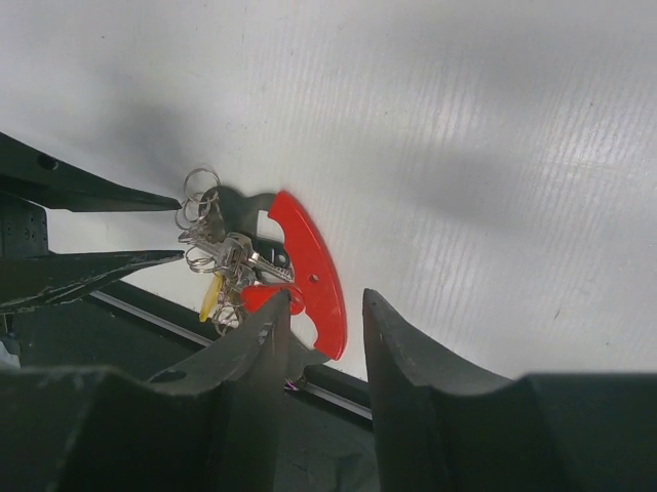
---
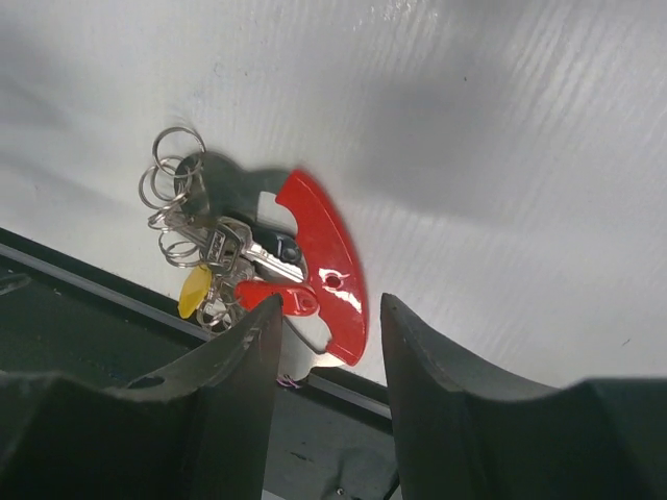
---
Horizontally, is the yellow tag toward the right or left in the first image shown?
left
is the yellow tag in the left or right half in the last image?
left
